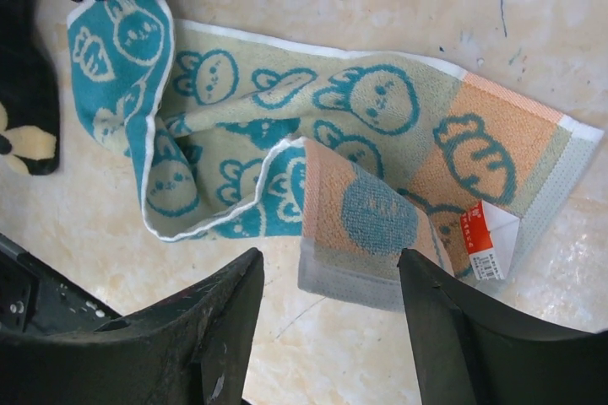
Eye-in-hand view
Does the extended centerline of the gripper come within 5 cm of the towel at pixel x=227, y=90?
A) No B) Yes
A) No
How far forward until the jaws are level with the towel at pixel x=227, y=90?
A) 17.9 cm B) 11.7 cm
A) 17.9 cm
